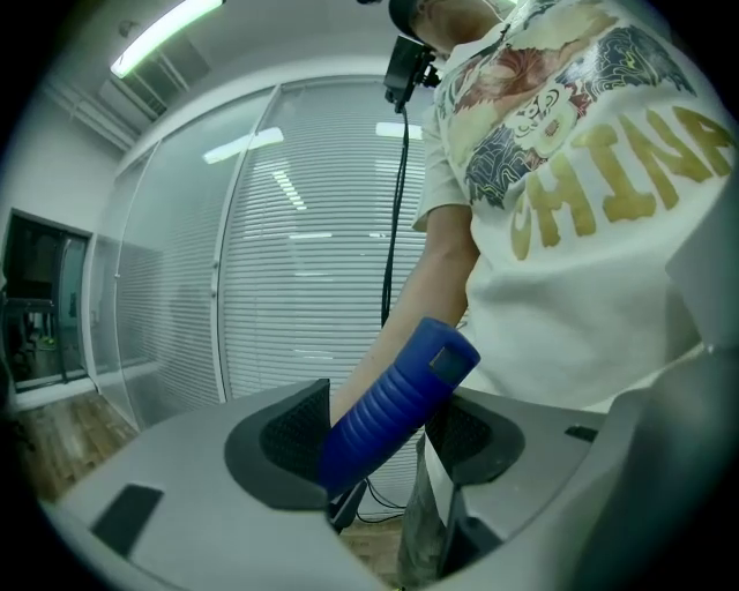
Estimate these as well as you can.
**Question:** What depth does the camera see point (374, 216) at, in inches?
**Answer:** 23.3 inches.

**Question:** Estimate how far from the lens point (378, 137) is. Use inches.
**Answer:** Estimated at 23.8 inches.

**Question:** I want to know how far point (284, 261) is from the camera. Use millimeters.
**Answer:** Looks like 574 millimeters.

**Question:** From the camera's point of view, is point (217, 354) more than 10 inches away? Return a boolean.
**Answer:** True

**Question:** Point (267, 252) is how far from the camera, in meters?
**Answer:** Estimated at 0.572 meters.

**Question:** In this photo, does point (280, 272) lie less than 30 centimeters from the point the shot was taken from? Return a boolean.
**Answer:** False

